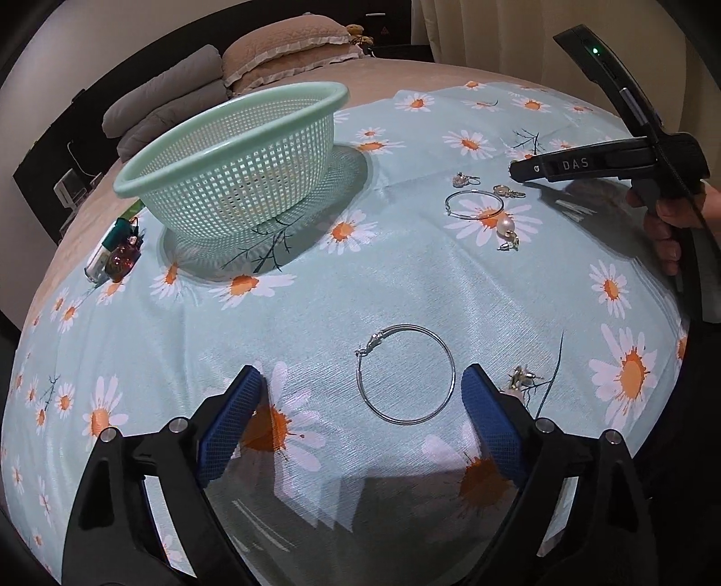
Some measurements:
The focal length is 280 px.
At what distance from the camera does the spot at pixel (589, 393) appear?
9.2 centimetres
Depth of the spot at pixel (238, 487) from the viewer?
9.0 centimetres
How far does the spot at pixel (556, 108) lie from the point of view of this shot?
28.1 centimetres
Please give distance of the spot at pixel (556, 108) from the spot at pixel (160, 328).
56.2 centimetres
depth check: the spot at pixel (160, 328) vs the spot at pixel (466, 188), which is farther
the spot at pixel (466, 188)
